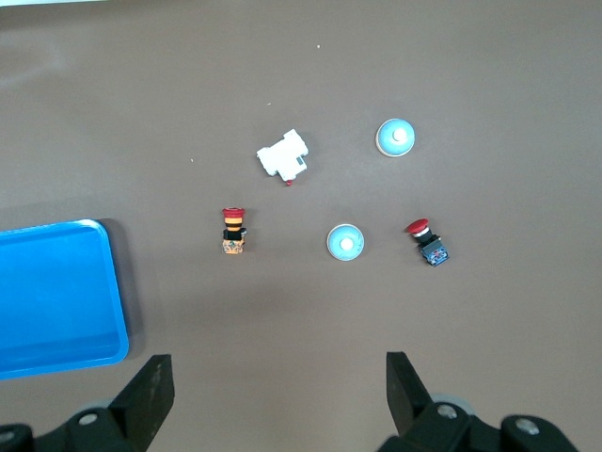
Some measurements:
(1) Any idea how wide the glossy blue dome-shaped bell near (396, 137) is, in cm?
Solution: 6.1 cm
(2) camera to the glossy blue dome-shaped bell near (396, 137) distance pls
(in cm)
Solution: 59.5 cm
